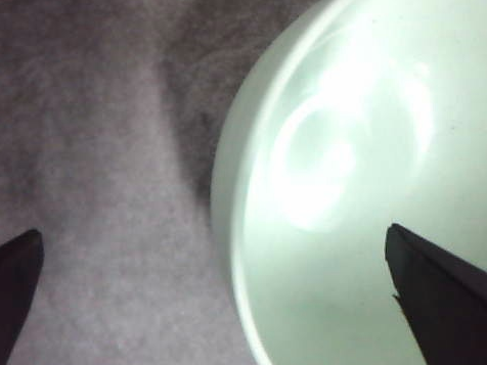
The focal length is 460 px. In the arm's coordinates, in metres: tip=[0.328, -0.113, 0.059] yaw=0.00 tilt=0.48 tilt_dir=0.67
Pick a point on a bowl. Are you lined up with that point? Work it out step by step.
Bowl: pixel (372, 169)
Where the gripper would land: (220, 239)
Offset right in the picture ≈ 0.073 m
Offset up in the picture ≈ 0.010 m
Picture right, in the arm's axes = (cos(yaw), sin(yaw)) = (cos(0.00), sin(0.00)) = (1.000, 0.000)
Picture up, in the arm's axes = (-sin(yaw), cos(yaw)) = (0.000, 1.000)
Move = offset right × picture right + offset up × picture up = 0.073 × (1.000, 0.000) + 0.010 × (0.000, 1.000) = (0.073, 0.010) m
New position = tip + move = (0.328, -0.113) + (0.073, 0.010) = (0.401, -0.103) m
Distance to move = √(0.073² + 0.010²) = 0.074 m
Lined up (within 0.02 m)? 0.074 ≥ 0.02, so no
